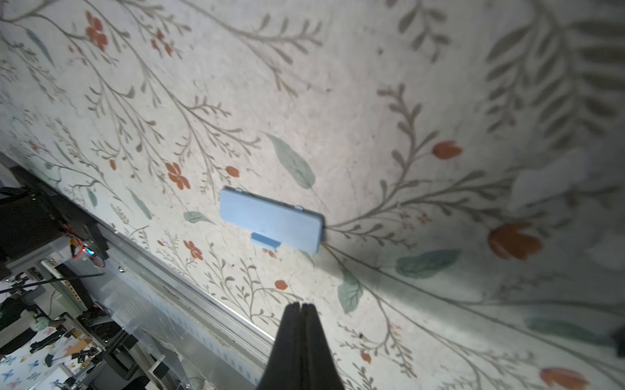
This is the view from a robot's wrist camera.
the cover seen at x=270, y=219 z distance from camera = 109 millimeters.
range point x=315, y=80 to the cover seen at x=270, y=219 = 64 millimeters.
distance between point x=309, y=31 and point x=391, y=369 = 159 millimeters.
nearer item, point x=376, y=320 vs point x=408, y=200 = Point x=408, y=200.
